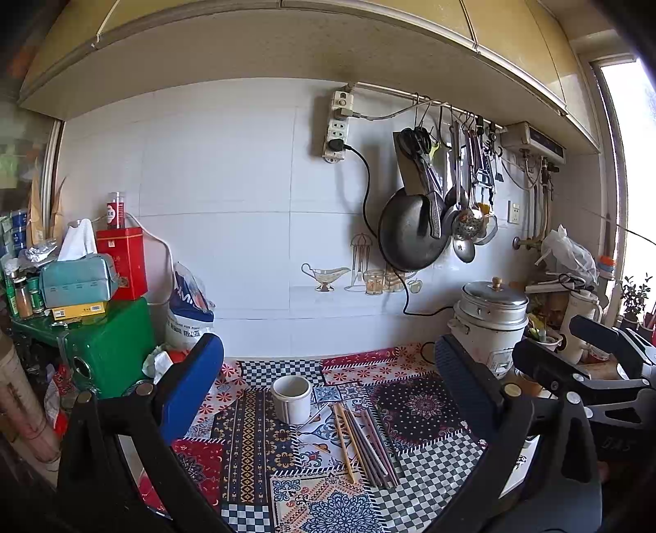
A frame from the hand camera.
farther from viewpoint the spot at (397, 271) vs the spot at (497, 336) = the spot at (397, 271)
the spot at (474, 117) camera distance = 578 millimetres
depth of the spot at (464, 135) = 605 millimetres
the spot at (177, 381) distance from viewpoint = 74 millimetres
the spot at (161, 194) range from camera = 556 millimetres
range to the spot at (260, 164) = 596 millimetres
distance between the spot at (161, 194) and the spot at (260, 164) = 290 millimetres
